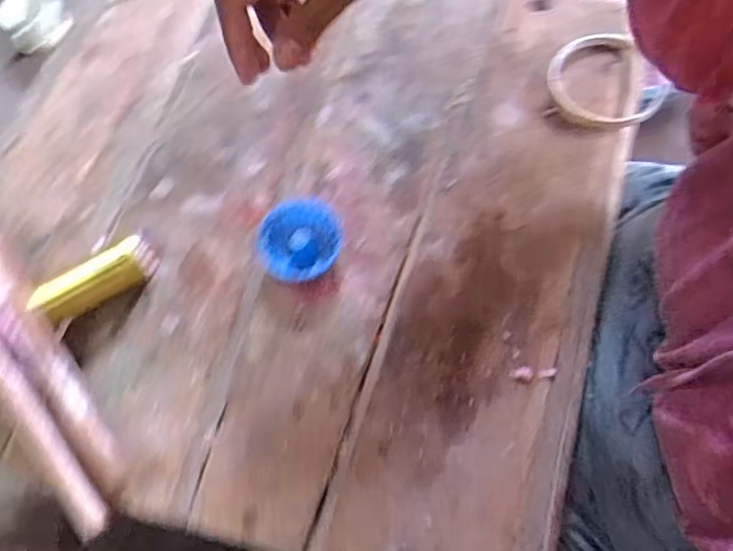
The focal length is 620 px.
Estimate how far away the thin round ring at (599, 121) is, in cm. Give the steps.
Edges: (546, 83), (670, 84)
True size ≈ 10.2 cm
Size in the image = √((670 − 546)² + (84 − 83)²) = 124 px
Depth = focal length × true size / size in the image = 620 × 10.2 / 124 = 51.0 cm
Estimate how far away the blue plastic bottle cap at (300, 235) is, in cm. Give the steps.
Edges: (257, 240), (343, 240)
True size ≈ 6.5 cm
Size in the image = 343 − 257 = 86 px
Depth = focal length × true size / size in the image = 620 × 6.5 / 86 = 46.9 cm
